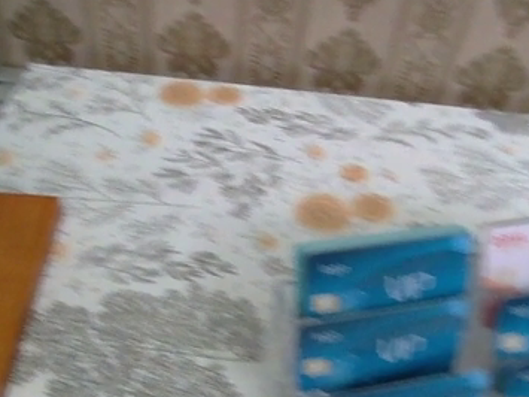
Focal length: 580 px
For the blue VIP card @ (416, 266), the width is 34 mm.
